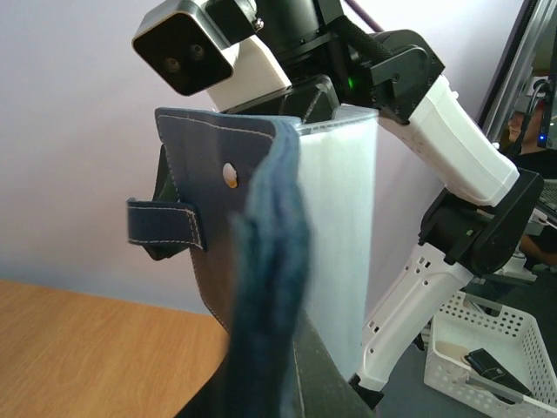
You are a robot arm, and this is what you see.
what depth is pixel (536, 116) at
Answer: 46.2cm
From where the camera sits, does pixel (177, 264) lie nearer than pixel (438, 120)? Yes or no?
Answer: No
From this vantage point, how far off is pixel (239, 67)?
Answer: 18.9cm
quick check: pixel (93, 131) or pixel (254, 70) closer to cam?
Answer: Pixel (254, 70)
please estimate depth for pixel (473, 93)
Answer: 63.3cm
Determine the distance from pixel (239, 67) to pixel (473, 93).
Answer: 60.5cm
